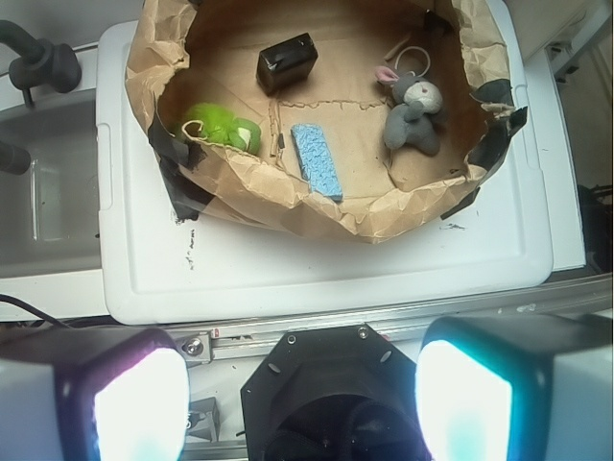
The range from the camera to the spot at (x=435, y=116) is 25.7 centimetres.
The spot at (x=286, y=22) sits 28.7 centimetres from the camera.
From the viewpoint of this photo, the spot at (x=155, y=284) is 27.8 centimetres away.
